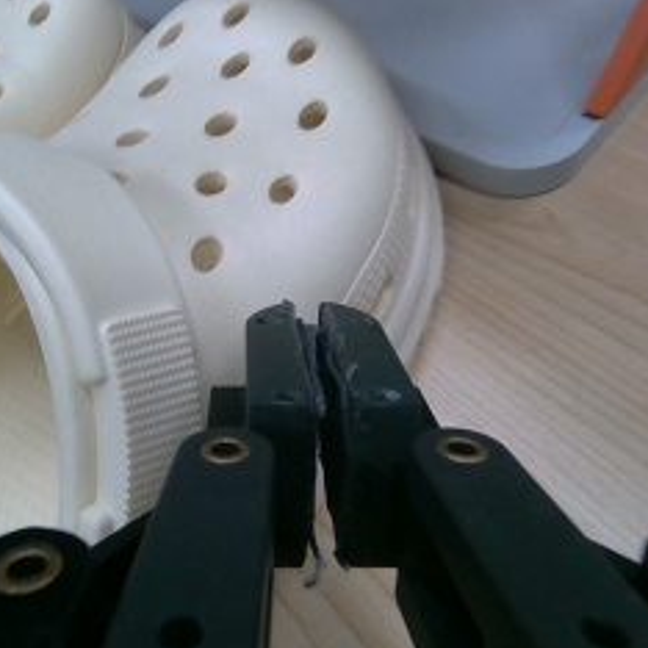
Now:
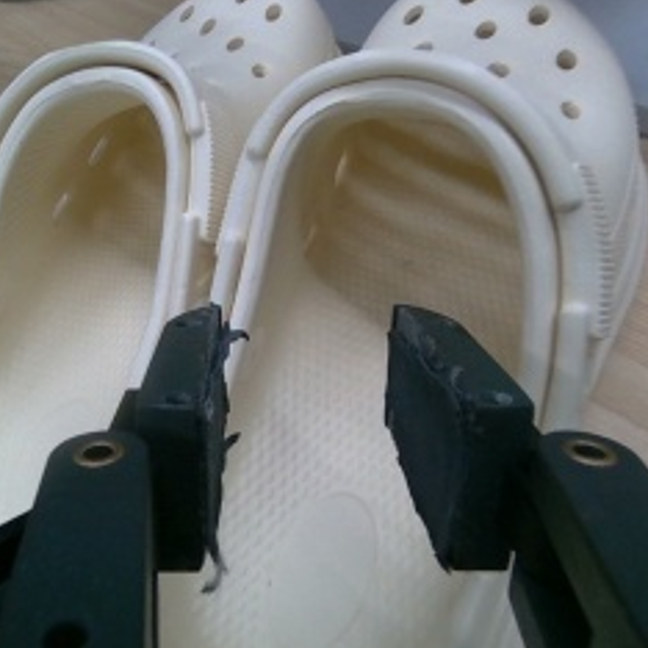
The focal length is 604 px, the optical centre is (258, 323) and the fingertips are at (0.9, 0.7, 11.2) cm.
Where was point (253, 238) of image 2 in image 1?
out of view
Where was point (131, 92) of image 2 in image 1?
out of view
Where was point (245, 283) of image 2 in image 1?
out of view
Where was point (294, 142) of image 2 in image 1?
out of view
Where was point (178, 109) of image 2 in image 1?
out of view
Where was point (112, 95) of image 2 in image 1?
out of view
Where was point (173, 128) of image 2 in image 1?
out of view
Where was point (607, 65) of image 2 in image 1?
[371, 122]
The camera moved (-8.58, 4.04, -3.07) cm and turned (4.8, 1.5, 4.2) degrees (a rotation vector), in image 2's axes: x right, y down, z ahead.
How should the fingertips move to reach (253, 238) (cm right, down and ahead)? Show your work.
Same point in image 1: out of view, so can't triangulate
Depth ≈ 14.8 cm
Right of the camera = (x − centre x) × depth / focal length = (253 − 258) × 14.8 / 604 = -0.1 cm
Down from the camera = (y − centre y) × depth / focal length = (238 − 323) × 14.8 / 604 = -2.1 cm
Offset = (right, down, depth) − fingertips = (-0.1, -2.1, 14.8) − (0.9, 0.7, 11.2) = (-1.0, -2.8, 3.6) cm
Between the fingers? no
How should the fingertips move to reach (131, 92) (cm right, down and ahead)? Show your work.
Same point in image 1: out of view, so can't triangulate
Depth ≈ 16.7 cm
Right of the camera = (x − centre x) × depth / focal length = (131 − 258) × 16.7 / 604 = -3.5 cm
Down from the camera = (y − centre y) × depth / focal length = (92 − 323) × 16.7 / 604 = -6.4 cm
Offset = (right, down, depth) − fingertips = (-3.5, -6.4, 16.7) − (0.9, 0.7, 11.2) = (-4.4, -7.1, 5.5) cm
Between the fingers? no
